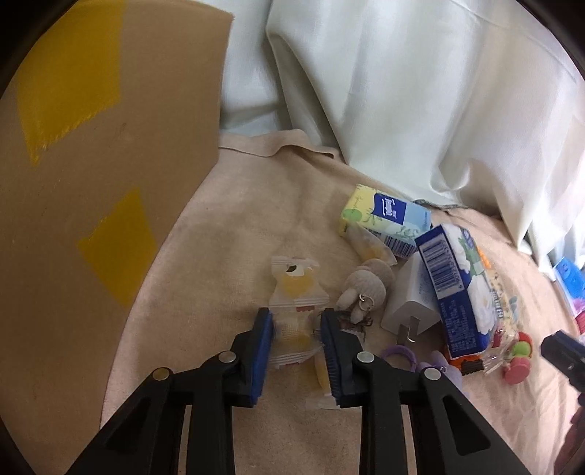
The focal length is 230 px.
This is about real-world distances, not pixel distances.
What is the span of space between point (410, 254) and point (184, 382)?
0.553 ft

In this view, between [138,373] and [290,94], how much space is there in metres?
0.28

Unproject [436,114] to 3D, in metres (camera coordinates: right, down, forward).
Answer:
(0.176, -0.177, 0.201)

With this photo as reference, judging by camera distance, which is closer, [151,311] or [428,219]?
[151,311]

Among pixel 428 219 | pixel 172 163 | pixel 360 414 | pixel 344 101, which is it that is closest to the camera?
pixel 360 414

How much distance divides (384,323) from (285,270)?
0.237ft

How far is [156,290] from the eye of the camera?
123 millimetres

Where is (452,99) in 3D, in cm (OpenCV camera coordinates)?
(19.6, -19.5, 18.1)

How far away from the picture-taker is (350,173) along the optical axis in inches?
9.31

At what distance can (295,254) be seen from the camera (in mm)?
159

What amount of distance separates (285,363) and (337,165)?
0.21 m

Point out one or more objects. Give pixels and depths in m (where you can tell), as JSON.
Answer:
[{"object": "cardboard box", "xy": [91, 182]}, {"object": "clear snack packet", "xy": [294, 288]}, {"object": "white charger plug", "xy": [413, 299], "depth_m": 0.111}, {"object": "plush keychain", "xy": [365, 285], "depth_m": 0.133}, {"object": "beige cloth", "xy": [255, 219], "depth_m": 0.175}]

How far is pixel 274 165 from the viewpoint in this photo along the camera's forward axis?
0.758ft

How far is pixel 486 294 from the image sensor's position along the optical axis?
0.10 metres

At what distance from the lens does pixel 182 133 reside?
0.12 m

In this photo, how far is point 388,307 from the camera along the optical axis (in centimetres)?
13.7

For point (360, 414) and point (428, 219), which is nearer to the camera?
point (360, 414)

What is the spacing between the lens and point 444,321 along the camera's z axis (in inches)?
3.82
